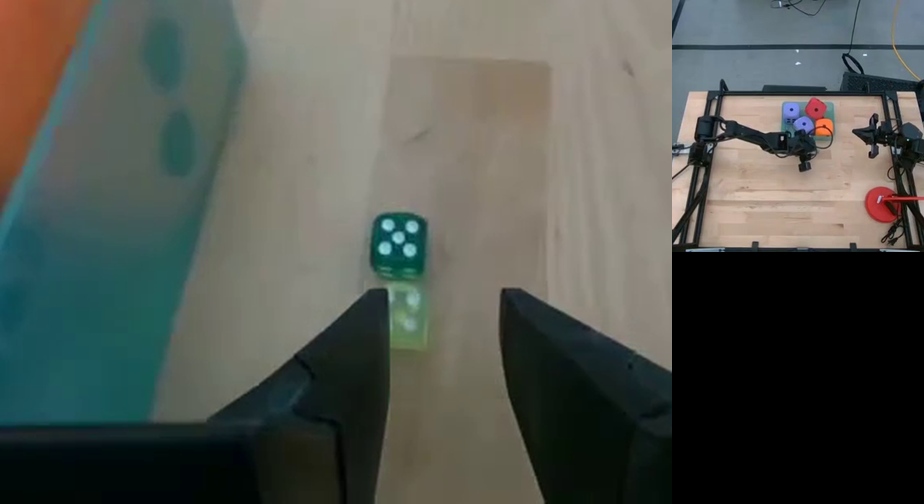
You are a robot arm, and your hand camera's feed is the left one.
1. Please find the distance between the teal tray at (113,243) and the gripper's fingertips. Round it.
3 in from the fingertips.
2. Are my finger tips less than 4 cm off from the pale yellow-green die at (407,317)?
yes
